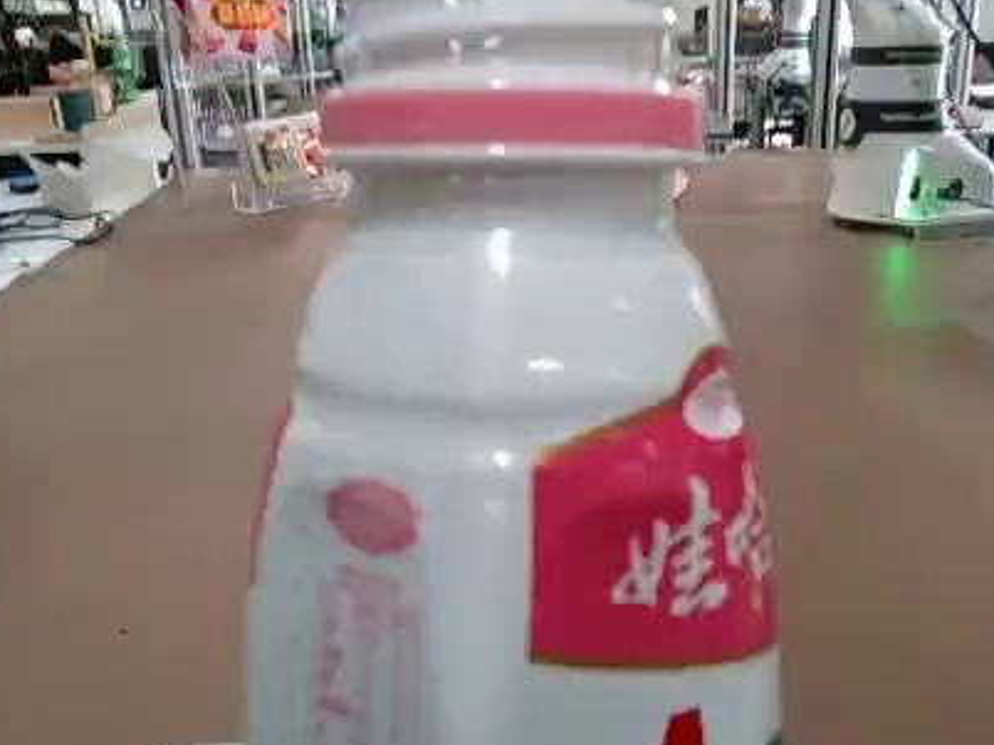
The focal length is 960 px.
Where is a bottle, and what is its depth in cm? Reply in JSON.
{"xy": [518, 518], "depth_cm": 8.4}
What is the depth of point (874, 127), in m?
1.128
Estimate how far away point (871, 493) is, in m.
0.515
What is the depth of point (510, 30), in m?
0.091
